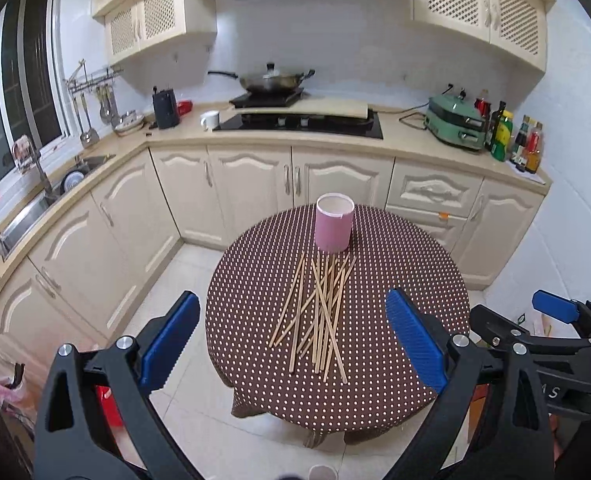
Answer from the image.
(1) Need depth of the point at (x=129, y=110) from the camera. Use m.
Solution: I'd say 1.277 m.
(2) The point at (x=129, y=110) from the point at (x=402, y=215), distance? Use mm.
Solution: approx 1905 mm
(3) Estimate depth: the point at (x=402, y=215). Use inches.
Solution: 37.7 in from the camera.
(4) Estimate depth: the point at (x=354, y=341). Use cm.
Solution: Roughly 38.2 cm from the viewpoint.
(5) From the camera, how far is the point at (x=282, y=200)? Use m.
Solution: Close to 1.072 m.
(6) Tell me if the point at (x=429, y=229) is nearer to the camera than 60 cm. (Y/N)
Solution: N
